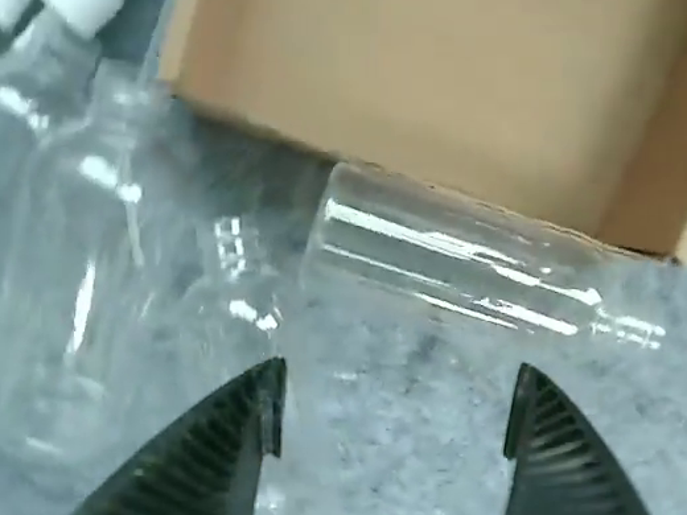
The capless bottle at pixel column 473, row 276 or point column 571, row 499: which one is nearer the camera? point column 571, row 499
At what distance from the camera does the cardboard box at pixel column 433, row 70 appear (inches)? approx. 7.7in
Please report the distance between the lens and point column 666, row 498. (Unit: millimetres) approx. 210mm
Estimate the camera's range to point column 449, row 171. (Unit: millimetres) approx. 199mm
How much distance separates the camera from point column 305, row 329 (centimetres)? approx. 20.4cm
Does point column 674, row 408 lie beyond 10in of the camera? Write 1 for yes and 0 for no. 0
